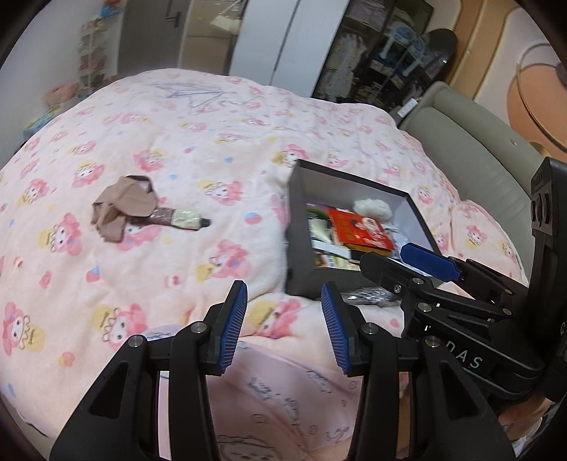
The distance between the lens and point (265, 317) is 0.263 m.
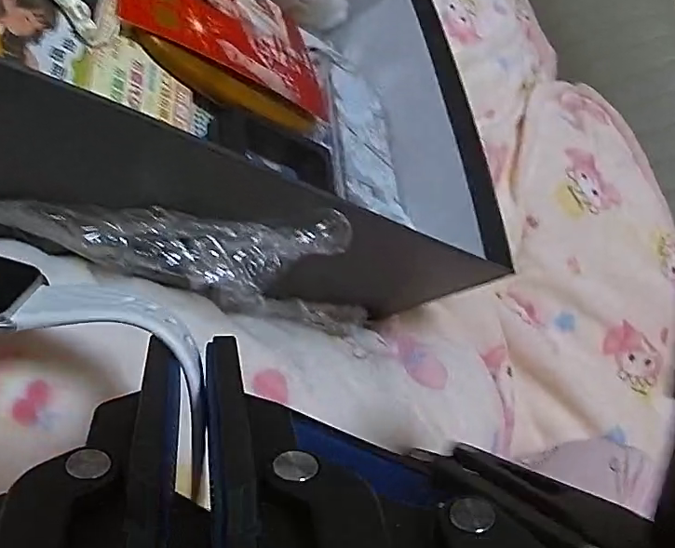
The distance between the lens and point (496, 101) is 0.595 m.
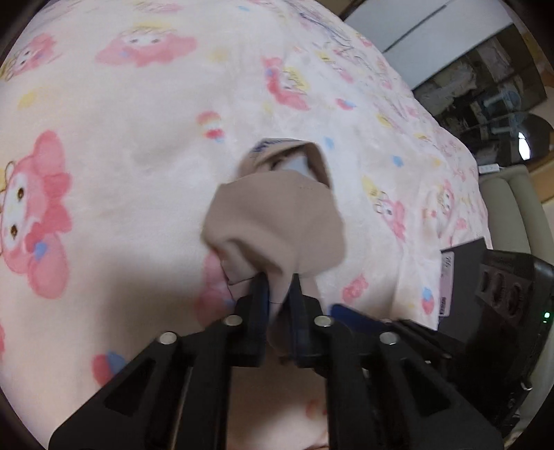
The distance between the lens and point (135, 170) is 0.095 m.
